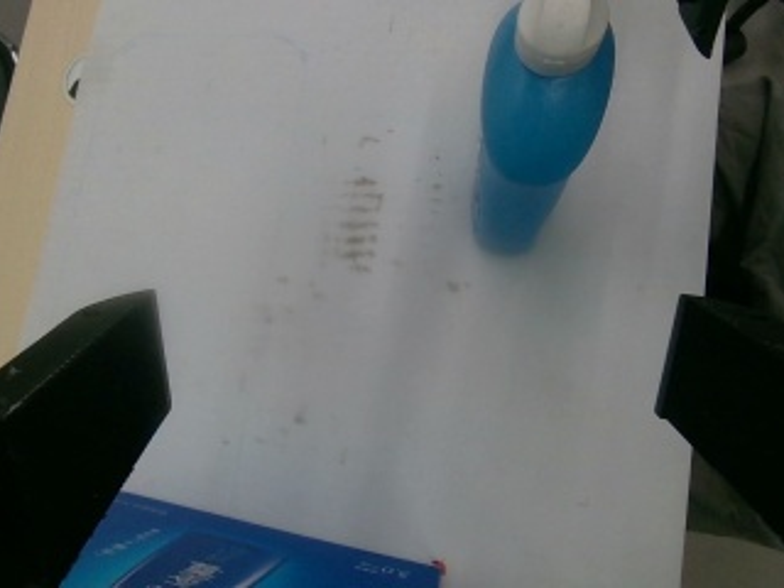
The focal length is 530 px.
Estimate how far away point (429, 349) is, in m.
0.375
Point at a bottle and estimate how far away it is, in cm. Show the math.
Pixel: (550, 57)
Endpoints: (484, 119), (596, 132)
Span in the image = √((596 - 484)² + (132 - 119)²) = 113 px
Real span ≈ 4.7 cm
Depth = focal length × real span / span in the image = 530 × 4.7 / 113 = 22.0 cm
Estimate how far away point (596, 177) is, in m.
0.373
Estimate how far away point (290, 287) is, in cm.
40.0
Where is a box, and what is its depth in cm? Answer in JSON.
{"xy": [160, 545], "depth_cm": 30.5}
